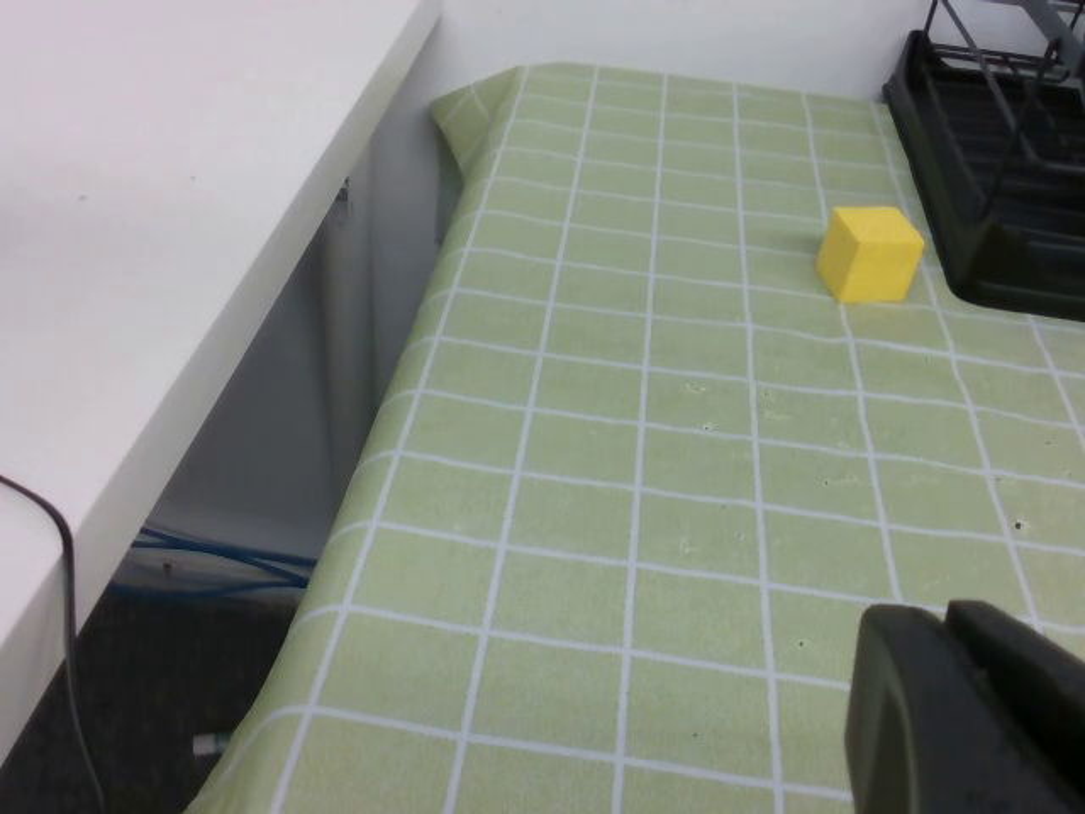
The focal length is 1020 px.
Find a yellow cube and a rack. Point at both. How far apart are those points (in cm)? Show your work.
Yellow cube: pixel (872, 250), depth ~ 52.3 cm
Rack: pixel (1004, 151), depth ~ 53.9 cm
Difference across the image ~ 9.1 cm
Depth difference = 53.9 - 52.3 = 1.6 cm
Straight-line distance = sqrt(difference across the image**2 + depth difference**2) = sqrt(9.1**2 + 1.6**2) = 9.2 cm
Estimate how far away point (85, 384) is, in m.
0.39
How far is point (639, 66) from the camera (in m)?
0.80
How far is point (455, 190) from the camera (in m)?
0.89
